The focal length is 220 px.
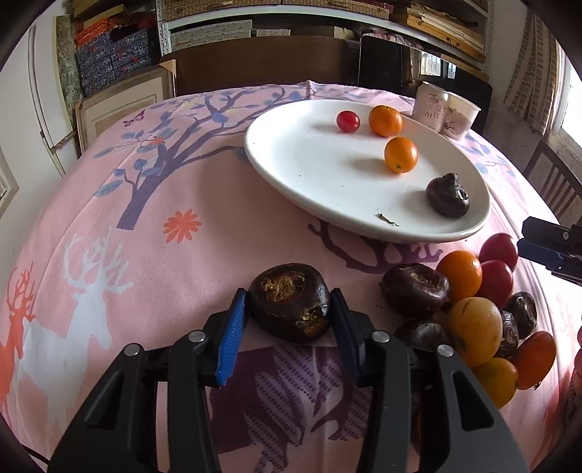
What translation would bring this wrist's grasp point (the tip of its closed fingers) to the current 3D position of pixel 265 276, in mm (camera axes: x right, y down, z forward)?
(-12, -15, -15)

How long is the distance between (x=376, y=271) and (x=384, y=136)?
8.13 inches

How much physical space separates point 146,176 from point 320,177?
18.6 centimetres

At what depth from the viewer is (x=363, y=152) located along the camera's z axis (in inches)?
8.84

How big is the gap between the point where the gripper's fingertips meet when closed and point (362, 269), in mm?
52

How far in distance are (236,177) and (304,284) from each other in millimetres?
129

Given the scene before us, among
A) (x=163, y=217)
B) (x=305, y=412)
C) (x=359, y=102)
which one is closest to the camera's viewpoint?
(x=305, y=412)

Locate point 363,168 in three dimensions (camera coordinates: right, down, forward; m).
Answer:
(0.075, -0.070, 0.203)

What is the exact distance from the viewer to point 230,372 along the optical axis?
0.236 ft

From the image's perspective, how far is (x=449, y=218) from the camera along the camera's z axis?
157mm

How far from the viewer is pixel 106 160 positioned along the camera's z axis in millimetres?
238

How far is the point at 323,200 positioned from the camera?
16.7 cm

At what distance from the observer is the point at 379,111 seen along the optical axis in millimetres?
234

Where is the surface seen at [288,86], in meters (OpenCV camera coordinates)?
(0.001, -0.323, 0.392)

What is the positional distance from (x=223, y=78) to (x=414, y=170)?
0.989 metres

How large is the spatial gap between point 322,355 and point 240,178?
0.159 meters

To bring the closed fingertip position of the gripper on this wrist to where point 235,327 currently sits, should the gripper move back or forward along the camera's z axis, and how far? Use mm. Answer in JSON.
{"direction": "back", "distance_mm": 39}

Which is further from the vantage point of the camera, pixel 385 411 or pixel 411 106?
pixel 411 106

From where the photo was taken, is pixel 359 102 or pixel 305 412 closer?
pixel 305 412

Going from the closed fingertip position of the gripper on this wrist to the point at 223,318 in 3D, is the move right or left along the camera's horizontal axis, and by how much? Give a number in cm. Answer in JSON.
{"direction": "left", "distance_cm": 2.8}

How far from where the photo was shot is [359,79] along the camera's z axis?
0.799 meters

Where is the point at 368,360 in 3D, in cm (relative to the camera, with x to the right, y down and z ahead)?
(2.9, 4.3, 6.8)

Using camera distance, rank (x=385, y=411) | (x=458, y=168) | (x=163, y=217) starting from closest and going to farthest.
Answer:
(x=385, y=411), (x=163, y=217), (x=458, y=168)

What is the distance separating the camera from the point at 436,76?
4.471 feet

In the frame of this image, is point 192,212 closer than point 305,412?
No

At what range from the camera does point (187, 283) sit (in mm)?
130

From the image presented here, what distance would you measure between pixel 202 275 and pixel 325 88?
0.477 metres
